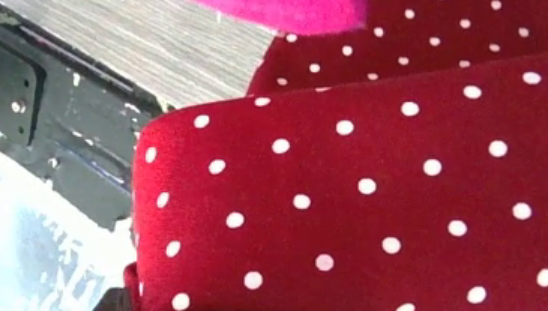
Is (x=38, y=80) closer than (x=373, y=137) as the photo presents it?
No

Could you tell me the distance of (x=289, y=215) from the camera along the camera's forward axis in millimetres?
120

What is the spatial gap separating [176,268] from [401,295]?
4.1 cm

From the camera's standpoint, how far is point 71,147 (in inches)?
18.83

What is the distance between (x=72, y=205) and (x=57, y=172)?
0.029 meters

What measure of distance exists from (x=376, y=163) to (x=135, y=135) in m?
0.336

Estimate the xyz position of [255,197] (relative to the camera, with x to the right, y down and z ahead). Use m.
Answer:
(-0.004, 0.008, 0.120)

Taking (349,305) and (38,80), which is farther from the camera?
(38,80)

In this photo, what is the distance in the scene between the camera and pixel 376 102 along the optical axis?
5.29 inches

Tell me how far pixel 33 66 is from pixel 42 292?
19.8 cm

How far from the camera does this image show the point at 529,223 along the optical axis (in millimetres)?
131

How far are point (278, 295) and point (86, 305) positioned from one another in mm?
425

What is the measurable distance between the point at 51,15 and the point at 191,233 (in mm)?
395

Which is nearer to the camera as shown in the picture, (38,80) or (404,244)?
(404,244)

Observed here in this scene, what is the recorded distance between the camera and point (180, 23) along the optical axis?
0.402 m

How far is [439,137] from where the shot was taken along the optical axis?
13.3cm

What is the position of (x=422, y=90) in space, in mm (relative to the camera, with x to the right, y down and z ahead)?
(28, -12, 138)

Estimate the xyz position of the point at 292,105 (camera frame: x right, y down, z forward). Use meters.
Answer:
(0.003, -0.009, 0.131)

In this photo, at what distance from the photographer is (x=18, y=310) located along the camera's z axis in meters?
0.563

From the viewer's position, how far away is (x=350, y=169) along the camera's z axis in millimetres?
126

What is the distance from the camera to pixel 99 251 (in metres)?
0.483
